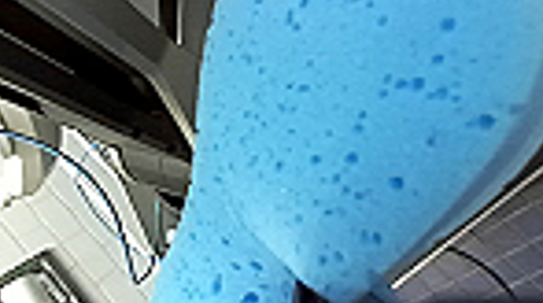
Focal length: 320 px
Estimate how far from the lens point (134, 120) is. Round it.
roughly 22 cm
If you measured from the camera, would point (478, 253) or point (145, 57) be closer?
point (145, 57)
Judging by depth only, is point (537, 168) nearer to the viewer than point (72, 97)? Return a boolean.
false
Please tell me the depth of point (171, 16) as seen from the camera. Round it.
roughly 40 cm
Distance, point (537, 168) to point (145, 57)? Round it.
roughly 28 cm
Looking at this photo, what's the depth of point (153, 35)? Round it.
roughly 22 cm
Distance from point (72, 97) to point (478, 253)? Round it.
roughly 74 cm
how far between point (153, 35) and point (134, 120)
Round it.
roughly 6 cm
